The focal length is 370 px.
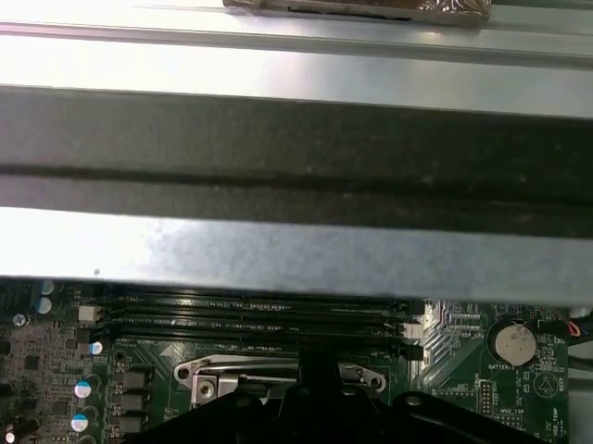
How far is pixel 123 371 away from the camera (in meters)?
0.178

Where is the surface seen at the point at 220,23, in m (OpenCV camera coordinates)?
(-0.044, -0.123, 0.221)

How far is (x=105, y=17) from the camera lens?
21.9 centimetres

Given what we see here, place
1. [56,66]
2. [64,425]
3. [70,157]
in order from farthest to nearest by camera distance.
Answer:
[56,66], [64,425], [70,157]

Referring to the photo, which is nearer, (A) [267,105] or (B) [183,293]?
(A) [267,105]

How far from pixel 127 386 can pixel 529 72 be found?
0.936ft

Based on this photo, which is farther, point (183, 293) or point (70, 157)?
point (183, 293)

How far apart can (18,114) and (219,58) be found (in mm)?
207

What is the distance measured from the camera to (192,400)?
0.567 ft

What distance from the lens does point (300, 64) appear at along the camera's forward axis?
0.726 ft

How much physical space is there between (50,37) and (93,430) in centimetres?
22.2

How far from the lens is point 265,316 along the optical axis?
0.591 feet

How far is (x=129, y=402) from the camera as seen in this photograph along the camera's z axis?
0.171m

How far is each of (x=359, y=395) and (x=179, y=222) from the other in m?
0.098

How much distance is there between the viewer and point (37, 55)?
0.217 meters

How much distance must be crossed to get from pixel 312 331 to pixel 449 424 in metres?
0.089

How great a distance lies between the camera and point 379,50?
223 millimetres

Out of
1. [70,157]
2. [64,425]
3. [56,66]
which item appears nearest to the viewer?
[70,157]

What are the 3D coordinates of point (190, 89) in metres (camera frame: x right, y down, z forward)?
(-0.062, -0.082, 0.219)

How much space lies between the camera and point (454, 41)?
22.2 centimetres

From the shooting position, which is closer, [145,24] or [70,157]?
[70,157]

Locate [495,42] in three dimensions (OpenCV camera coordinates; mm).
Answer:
(123, -113, 222)

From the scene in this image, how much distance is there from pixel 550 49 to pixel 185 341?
27.0cm
